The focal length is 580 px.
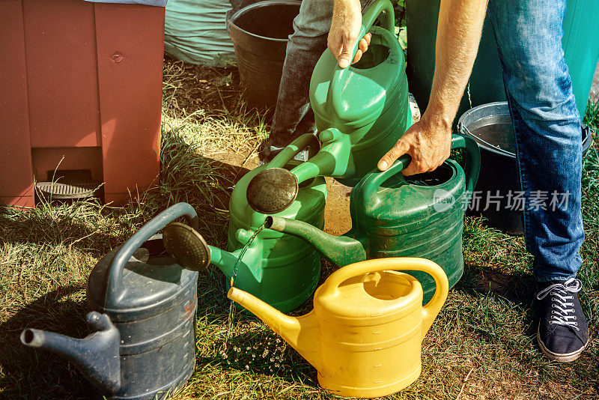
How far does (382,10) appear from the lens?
7.86 ft

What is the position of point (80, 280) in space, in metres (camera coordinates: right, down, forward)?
(-0.88, 0.32, 2.31)

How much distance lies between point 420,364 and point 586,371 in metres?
0.67

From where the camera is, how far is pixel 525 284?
251cm

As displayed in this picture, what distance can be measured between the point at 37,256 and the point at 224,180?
3.23 feet

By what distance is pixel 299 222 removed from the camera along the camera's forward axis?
1.95 metres

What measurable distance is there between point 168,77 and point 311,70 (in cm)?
113

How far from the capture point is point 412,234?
2035mm

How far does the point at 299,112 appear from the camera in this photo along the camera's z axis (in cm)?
304

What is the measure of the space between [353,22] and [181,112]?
1583 mm

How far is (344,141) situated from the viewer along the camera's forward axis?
2.20 metres

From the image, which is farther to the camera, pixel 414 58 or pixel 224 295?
pixel 414 58

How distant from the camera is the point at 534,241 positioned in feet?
7.54

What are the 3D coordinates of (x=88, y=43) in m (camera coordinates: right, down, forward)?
(-0.87, -0.64, 2.36)

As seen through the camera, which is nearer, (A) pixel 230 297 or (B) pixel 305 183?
(A) pixel 230 297

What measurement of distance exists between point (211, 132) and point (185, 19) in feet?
2.81

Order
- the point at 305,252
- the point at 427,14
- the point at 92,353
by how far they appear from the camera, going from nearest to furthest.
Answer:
the point at 92,353 → the point at 305,252 → the point at 427,14

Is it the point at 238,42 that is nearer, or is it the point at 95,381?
the point at 95,381

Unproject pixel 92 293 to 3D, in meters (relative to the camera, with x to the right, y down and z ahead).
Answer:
(-0.62, 0.28, 1.73)

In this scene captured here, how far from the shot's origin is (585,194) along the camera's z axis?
2959mm

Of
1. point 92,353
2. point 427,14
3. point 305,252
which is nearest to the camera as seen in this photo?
point 92,353

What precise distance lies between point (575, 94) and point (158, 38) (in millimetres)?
1966

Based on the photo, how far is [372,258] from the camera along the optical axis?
2104 millimetres
